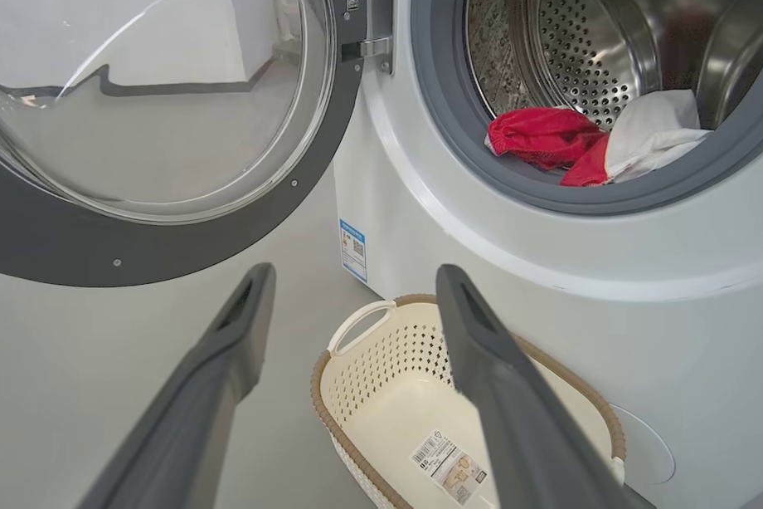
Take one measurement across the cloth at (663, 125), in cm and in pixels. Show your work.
Real span ~ 9.2 cm
Edge pixels: (605, 152), (697, 110)
Span in pixels = sqrt((697 - 605)**2 + (152 - 110)**2) = 101 px
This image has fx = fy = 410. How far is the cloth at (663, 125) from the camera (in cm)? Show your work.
Depth = focal length * real span / span in pixels = 410 * 9.2 / 101 = 37.3 cm
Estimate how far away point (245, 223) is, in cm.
46.9
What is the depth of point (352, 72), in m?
0.467
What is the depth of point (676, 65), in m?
0.537
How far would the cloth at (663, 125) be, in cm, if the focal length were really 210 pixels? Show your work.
Depth = focal length * real span / span in pixels = 210 * 9.2 / 101 = 19.1 cm
